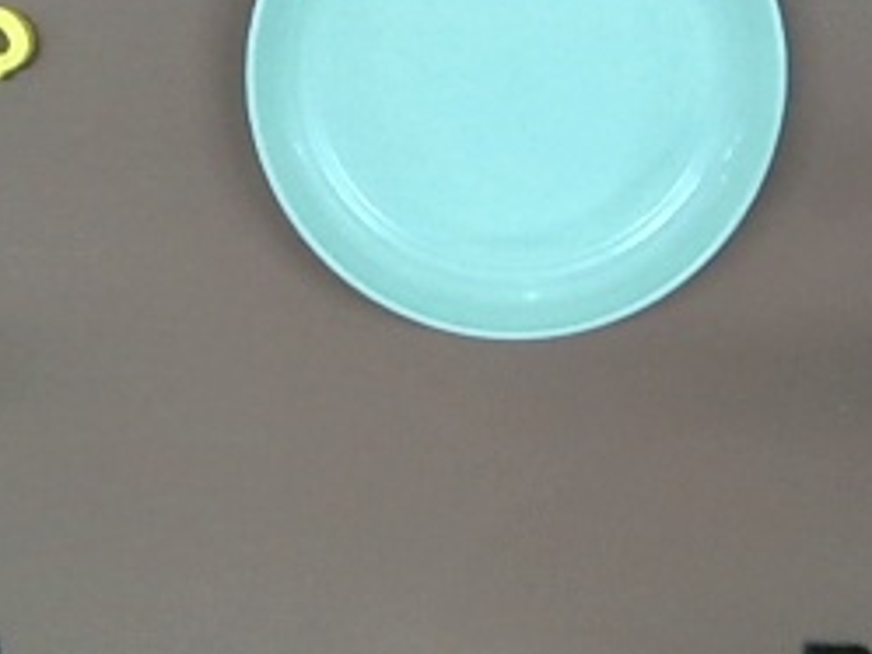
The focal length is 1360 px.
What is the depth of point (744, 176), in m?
0.51
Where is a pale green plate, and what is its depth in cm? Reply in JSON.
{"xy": [520, 68], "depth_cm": 51.9}
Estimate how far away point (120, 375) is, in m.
0.55
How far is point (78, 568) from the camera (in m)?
0.58
